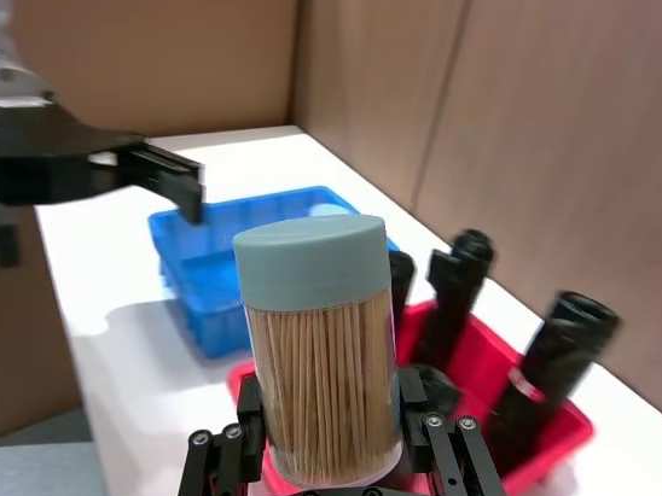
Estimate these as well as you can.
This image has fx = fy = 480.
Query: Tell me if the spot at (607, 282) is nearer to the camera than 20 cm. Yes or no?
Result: no
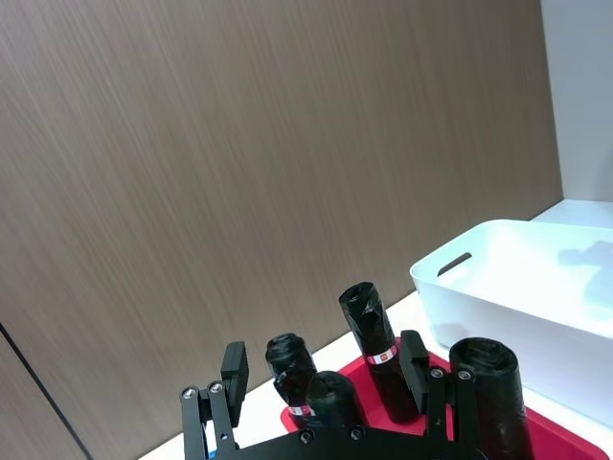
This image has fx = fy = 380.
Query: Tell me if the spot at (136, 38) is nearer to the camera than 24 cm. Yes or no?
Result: no
